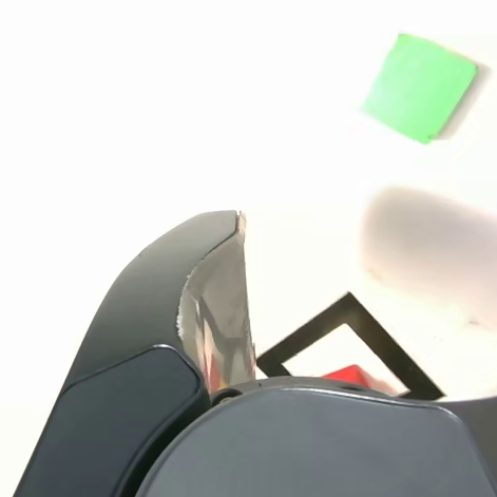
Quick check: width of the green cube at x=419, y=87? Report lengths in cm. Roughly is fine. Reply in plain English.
The physical width of the green cube at x=419, y=87 comes out to 4 cm.
